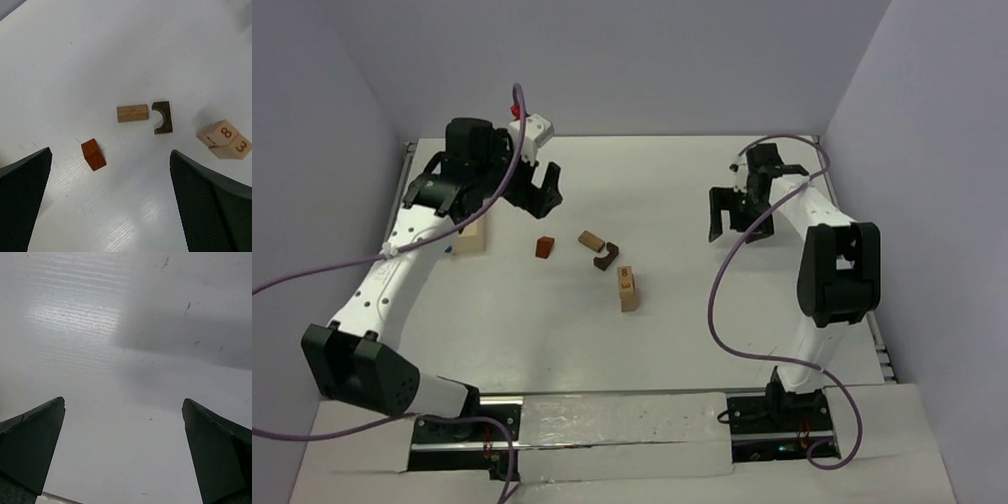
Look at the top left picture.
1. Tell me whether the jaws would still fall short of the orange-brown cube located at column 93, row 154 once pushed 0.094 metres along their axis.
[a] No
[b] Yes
b
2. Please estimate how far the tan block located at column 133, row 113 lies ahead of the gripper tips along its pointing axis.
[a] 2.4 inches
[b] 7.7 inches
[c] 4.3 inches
b
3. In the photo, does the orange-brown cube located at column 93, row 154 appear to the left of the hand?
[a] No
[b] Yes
b
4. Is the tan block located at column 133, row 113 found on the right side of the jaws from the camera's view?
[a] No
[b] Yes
b
